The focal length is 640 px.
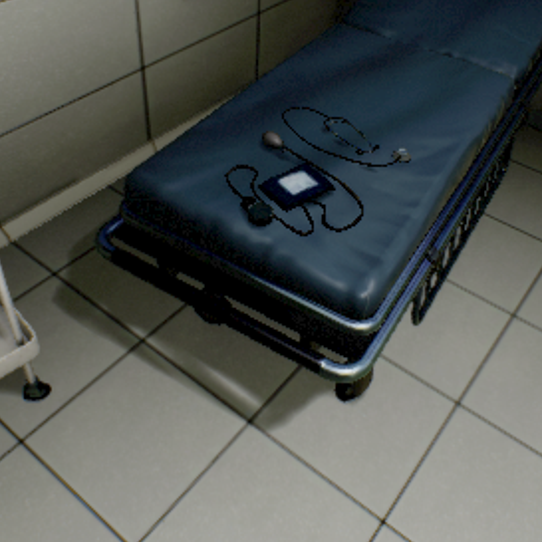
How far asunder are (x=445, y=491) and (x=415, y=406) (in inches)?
11.4

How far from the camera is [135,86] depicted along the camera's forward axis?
277cm

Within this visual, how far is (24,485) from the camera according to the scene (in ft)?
6.48

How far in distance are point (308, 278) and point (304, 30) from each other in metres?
2.57

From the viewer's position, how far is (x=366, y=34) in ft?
7.67

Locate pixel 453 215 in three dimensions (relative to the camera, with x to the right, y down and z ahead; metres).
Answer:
(0.55, -0.18, 1.89)

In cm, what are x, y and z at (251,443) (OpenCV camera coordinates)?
(-6, 53, 209)

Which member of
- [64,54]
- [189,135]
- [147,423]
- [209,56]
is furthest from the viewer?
[209,56]

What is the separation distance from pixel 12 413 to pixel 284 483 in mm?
894

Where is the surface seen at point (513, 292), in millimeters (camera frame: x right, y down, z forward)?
(983, 73, 2584)

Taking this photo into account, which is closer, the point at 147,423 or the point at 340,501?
the point at 340,501

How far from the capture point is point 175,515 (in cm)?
193

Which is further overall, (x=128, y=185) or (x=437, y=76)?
(x=437, y=76)

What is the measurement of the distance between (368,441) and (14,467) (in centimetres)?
108

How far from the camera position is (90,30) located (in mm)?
2422

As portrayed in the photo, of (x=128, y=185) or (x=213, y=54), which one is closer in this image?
(x=128, y=185)

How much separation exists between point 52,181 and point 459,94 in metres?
1.69

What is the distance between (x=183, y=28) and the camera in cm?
282

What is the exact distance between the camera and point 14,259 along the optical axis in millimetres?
2592

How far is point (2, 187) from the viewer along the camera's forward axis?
249 cm

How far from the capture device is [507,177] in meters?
3.12

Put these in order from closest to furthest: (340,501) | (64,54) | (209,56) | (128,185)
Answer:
(128,185) < (340,501) < (64,54) < (209,56)

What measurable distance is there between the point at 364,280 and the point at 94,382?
1161mm
